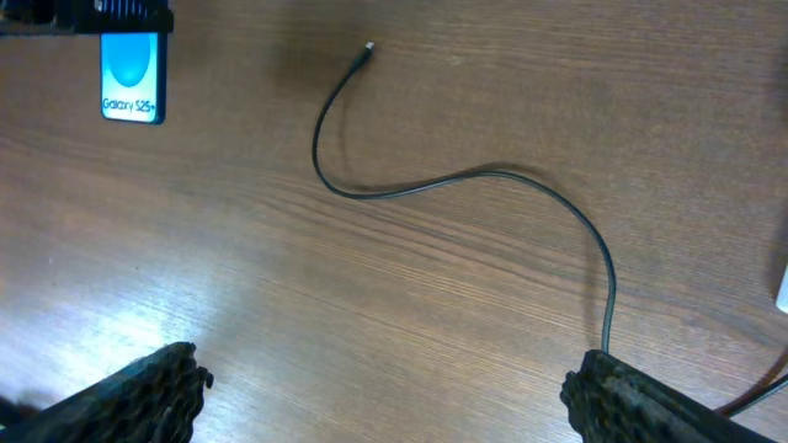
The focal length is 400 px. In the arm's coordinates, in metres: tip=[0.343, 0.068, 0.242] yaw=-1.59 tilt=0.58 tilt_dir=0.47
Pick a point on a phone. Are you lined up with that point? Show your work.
Phone: pixel (132, 51)
Where the gripper would land: (478, 284)
Error right in the image ≈ -0.258 m
Error up in the image ≈ 0.183 m
Image right, in the arm's axes = (cos(yaw), sin(yaw)) = (cos(-1.59), sin(-1.59)) = (-0.019, -1.000)
Image up, in the arm's axes = (-sin(yaw), cos(yaw)) = (1.000, -0.019)
Move = error right × image right + error up × image up = -0.258 × (-0.019, -1.000) + 0.183 × (1.000, -0.019) = (0.188, 0.255) m
Target = tip + move = (0.343, 0.068) + (0.188, 0.255) = (0.531, 0.323) m
Length of the move = √(0.188² + 0.255²) = 0.317 m
Lined up (within 0.02 m)? 0.317 ≥ 0.02, so no
